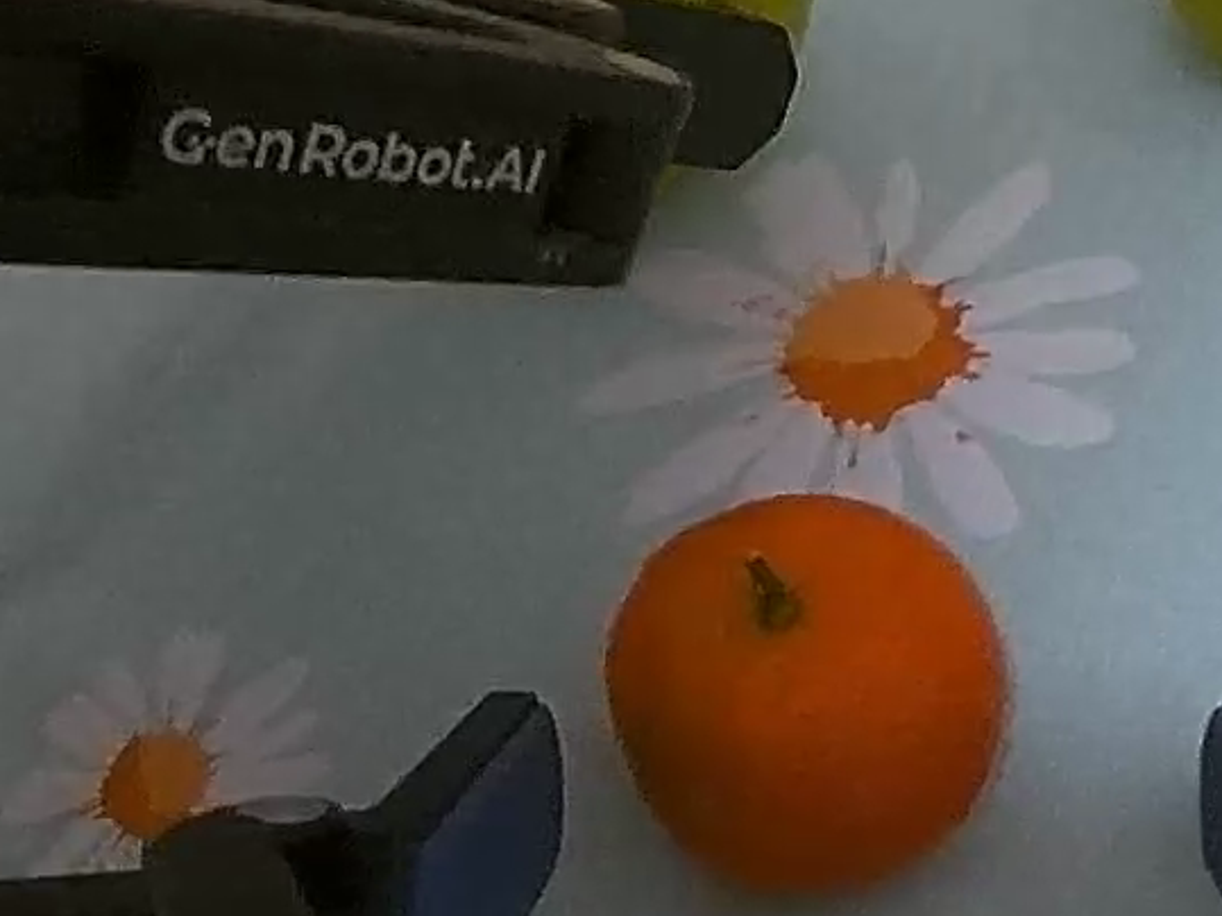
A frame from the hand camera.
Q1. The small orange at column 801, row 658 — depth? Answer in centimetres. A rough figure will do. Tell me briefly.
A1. The small orange at column 801, row 658 has a depth from the camera of 15 cm.

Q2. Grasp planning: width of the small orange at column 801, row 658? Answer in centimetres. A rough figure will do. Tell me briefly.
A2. The small orange at column 801, row 658 has a width of 4 cm.

